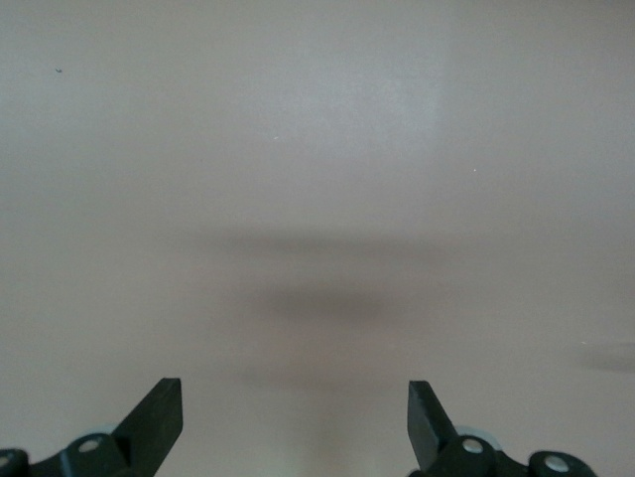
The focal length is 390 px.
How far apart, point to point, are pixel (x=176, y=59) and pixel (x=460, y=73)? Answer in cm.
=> Approximately 37.6 cm.
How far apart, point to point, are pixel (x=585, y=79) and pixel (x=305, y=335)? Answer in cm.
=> Approximately 51.1 cm.
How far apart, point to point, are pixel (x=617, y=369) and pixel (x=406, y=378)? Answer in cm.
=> Approximately 31.0 cm.
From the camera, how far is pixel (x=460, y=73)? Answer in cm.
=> Approximately 49.3 cm.
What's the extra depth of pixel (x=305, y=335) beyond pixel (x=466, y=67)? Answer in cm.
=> Approximately 9.2 cm.
